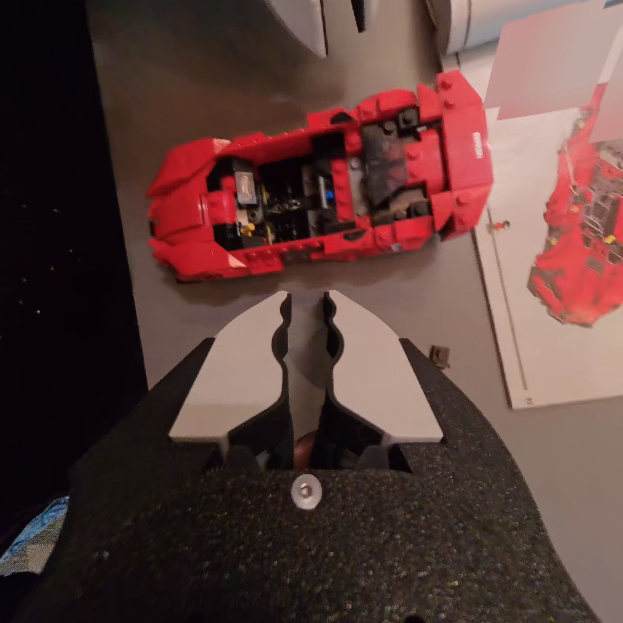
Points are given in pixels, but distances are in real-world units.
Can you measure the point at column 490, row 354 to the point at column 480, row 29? 15.3 centimetres
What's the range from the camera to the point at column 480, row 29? 12.0 centimetres
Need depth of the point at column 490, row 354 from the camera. 13.6 centimetres
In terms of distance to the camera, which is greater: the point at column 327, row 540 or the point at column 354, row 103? The point at column 354, row 103
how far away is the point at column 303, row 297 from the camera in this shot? 15.0 centimetres
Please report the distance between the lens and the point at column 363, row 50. 14.1 centimetres
